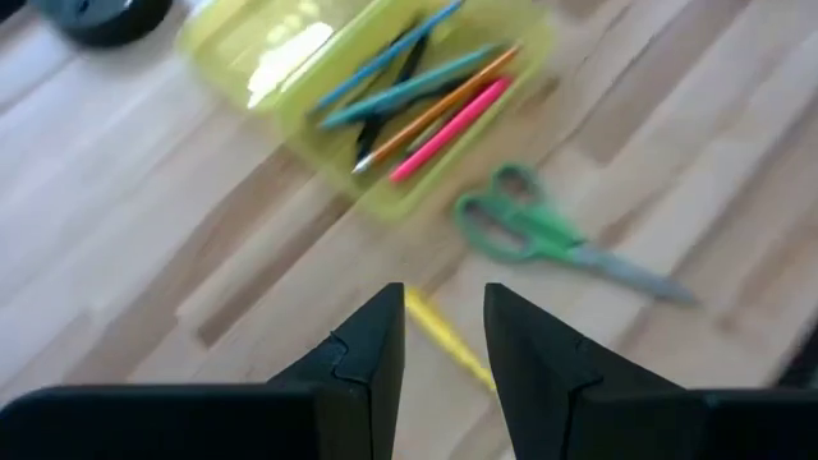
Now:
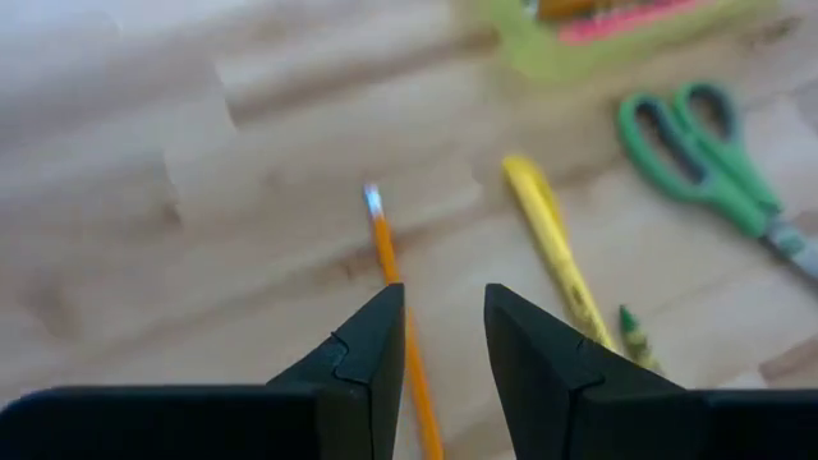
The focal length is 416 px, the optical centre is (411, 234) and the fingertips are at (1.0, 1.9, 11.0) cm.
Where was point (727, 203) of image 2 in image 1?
[548, 252]
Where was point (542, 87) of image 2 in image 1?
[397, 220]
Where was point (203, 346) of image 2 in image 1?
out of view
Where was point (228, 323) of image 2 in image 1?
out of view
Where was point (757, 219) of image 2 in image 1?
[572, 253]
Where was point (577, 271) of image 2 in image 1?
[463, 352]
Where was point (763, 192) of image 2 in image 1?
[571, 232]
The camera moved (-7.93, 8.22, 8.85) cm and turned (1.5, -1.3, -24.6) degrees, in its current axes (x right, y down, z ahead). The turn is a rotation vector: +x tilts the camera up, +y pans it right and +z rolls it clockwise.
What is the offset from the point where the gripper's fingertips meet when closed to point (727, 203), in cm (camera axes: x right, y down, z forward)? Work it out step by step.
In image 1: (548, 252)
Lens distortion: small
Without the rotation = (548, 252) rotated by (-1.5, 1.3, 24.6) degrees = (536, 321)
Parallax in x = 536 - 727 = -191 px
Pixels from centre = 536 - 411 = 125 px
Depth = (focal length * move right - pixels from centre * move ahead) / parallax = (416 * (-7.93) - 125 * 8.85) / (-191) = (-3298.88 - 1106.25) / (-191) = -4405.13 / (-191) = 23.1 cm
Right of the camera ~ 17.8 cm
Down from the camera ~ -1.7 cm
Offset = (right, down, depth) - fingertips = (17.8, -1.7, 23.1) - (1.0, 1.9, 11.0) = (16.8, -3.6, 12.1) cm
Between the fingers? no
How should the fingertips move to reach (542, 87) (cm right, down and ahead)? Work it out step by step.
In image 1: (397, 220)
Lens distortion: small
Without the rotation = (397, 220) rotated by (-1.5, 1.3, 24.6) degrees = (411, 228)
Parallax in y = 228 - 87 = 141 px
Pixels from centre = 228 - 234 = -6 px
Depth = (focal length * move down - pixels from centre * move ahead) / parallax = (416 * 8.22 - (-6) * 8.85) / 141 = (3419.52 - (-53.1)) / 141 = 3472.62 / 141 = 24.6 cm
Right of the camera = (x - centre x) * depth / focal length = (542 - 411) * 24.6 / 416 = 7.7 cm
Down from the camera = (y - centre y) * depth / focal length = (87 - 234) * 24.6 / 416 = -8.7 cm
Offset = (right, down, depth) - fingertips = (7.7, -8.7, 24.6) - (1.0, 1.9, 11.0) = (6.7, -10.6, 13.6) cm
Between the fingers? no
